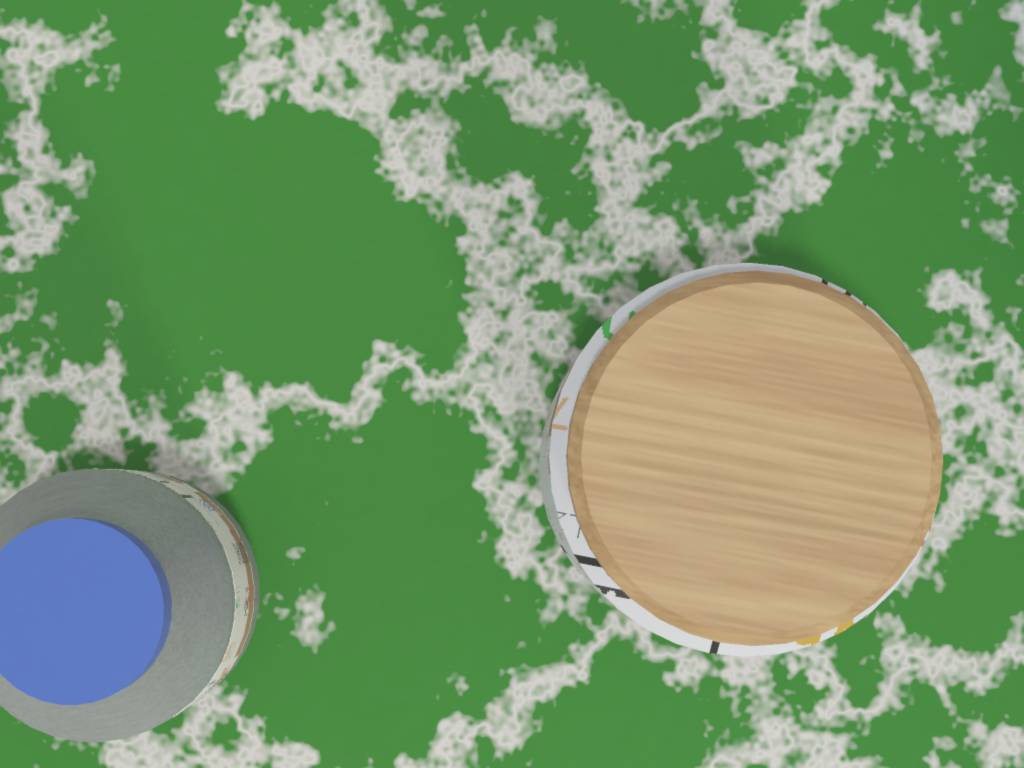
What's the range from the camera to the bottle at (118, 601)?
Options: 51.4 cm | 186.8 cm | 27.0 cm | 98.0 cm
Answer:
51.4 cm
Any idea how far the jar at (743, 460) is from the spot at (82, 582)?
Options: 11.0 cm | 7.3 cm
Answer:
11.0 cm
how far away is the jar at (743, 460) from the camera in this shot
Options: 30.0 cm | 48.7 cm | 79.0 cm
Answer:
48.7 cm
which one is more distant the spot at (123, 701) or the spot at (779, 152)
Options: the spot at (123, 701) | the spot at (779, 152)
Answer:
the spot at (779, 152)
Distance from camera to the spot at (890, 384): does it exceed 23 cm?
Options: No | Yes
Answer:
Yes
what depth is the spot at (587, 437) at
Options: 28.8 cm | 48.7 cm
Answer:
48.7 cm
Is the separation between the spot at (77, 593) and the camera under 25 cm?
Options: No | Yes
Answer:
No
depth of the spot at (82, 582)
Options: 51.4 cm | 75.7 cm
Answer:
51.4 cm
